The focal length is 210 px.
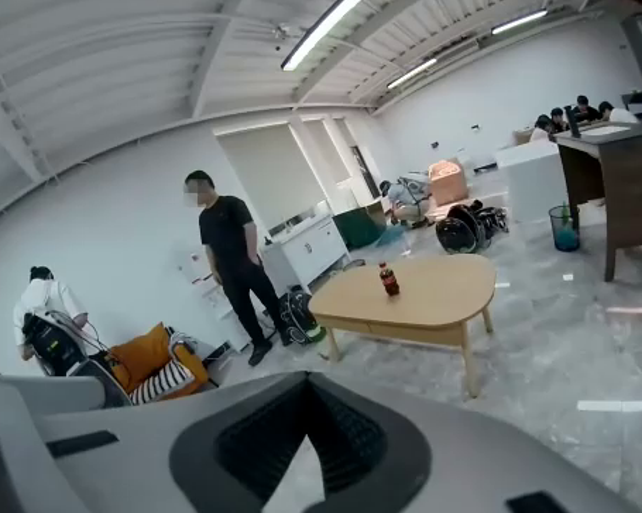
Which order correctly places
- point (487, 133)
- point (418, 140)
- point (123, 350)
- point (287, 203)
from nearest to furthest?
point (123, 350), point (287, 203), point (487, 133), point (418, 140)

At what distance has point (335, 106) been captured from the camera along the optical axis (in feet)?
15.10

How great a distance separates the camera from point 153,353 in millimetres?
1567

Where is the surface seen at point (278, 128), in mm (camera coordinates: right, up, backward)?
(-748, 2339, -3556)

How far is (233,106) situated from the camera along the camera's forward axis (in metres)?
2.65

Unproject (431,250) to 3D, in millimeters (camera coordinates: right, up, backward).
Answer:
(1211, 80, -2217)

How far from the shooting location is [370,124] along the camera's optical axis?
544.4cm

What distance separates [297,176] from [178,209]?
2.11m

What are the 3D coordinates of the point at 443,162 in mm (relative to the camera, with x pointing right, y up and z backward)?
(2385, 1842, -3703)

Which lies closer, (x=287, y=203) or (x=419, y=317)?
(x=419, y=317)

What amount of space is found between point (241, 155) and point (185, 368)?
9.649 ft

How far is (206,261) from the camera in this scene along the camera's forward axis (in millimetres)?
2089

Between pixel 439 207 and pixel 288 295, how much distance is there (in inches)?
125.25

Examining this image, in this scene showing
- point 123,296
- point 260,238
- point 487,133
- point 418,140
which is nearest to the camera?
point 123,296

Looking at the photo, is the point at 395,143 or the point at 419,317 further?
the point at 395,143

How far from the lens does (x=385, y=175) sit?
5.38 metres

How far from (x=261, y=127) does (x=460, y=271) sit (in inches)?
147.65

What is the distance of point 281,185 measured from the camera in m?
3.41

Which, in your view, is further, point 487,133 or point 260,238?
point 487,133

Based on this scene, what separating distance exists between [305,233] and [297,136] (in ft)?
7.51

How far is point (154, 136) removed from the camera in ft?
6.73

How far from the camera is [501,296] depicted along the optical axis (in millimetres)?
1114

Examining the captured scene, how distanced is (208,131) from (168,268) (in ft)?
6.41
